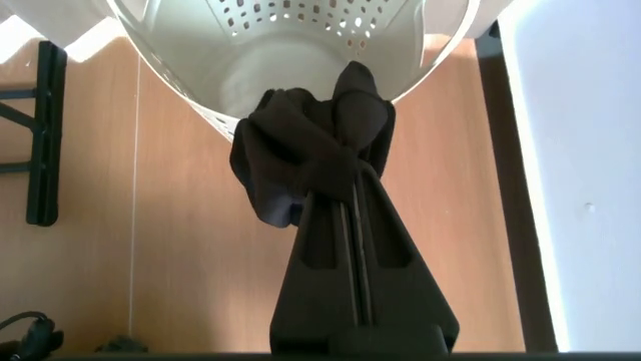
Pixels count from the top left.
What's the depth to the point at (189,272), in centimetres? Approximately 67.8 centimetres.
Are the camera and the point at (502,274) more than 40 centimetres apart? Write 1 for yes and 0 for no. 1
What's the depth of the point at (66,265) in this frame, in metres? Approximately 0.663 metres.
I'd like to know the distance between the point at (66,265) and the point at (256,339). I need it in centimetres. Approximately 41.9 centimetres.
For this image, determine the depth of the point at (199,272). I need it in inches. Approximately 26.7 inches.
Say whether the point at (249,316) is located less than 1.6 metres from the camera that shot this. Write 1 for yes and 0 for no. 1
